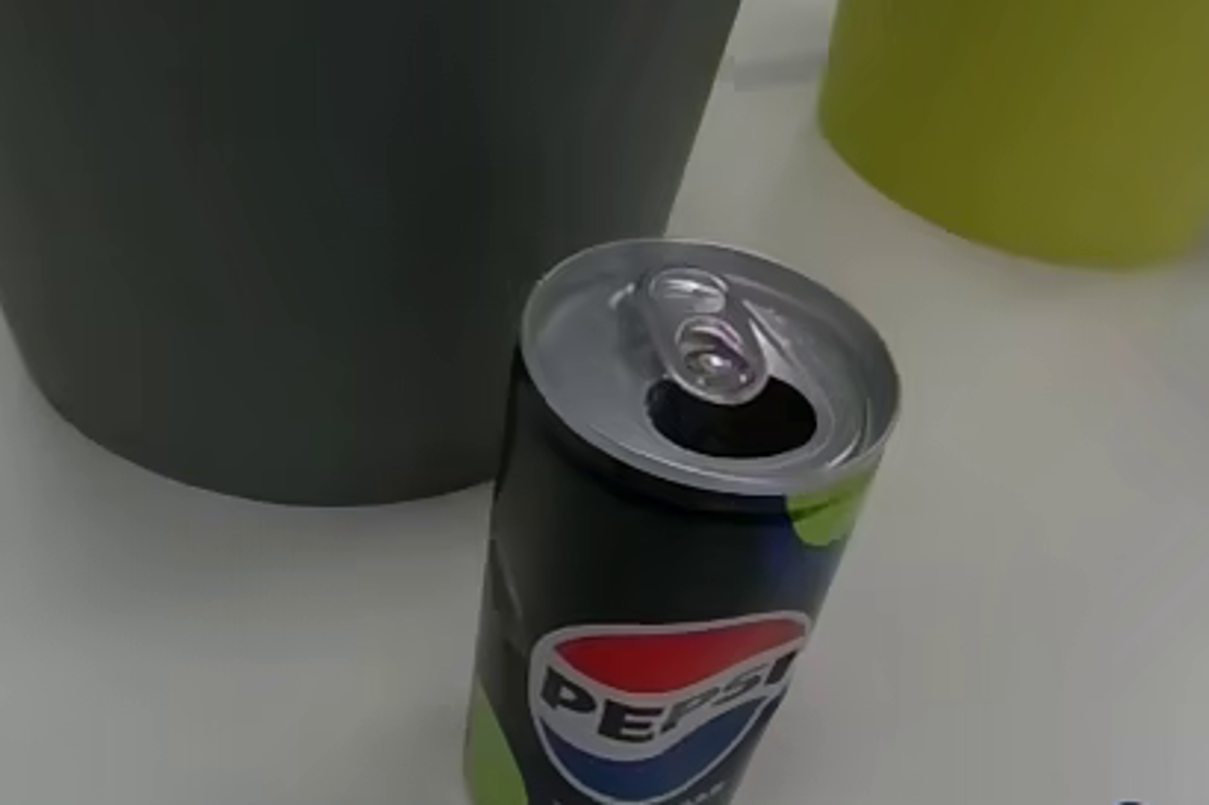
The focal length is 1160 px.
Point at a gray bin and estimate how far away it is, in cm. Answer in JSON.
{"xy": [302, 1], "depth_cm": 18.0}
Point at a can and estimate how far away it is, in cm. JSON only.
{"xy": [673, 488], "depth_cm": 14.1}
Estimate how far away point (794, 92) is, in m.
0.468
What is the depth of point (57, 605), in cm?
23.2
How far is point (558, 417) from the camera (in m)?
0.143
